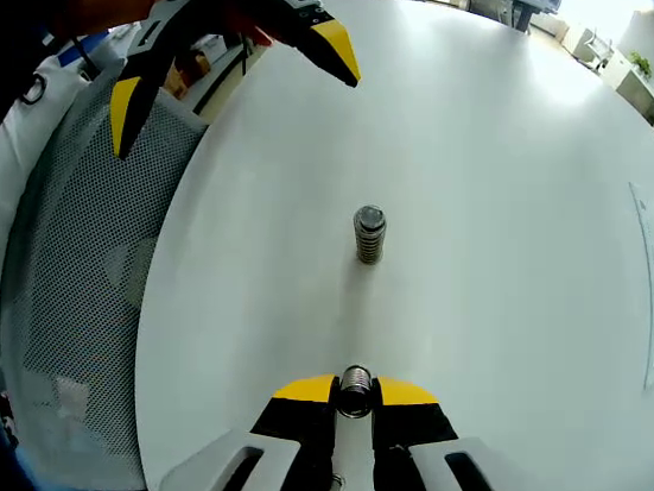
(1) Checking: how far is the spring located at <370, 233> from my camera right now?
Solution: 114 mm
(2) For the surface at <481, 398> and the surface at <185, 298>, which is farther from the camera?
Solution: the surface at <185, 298>
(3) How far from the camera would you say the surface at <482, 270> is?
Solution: 151 mm
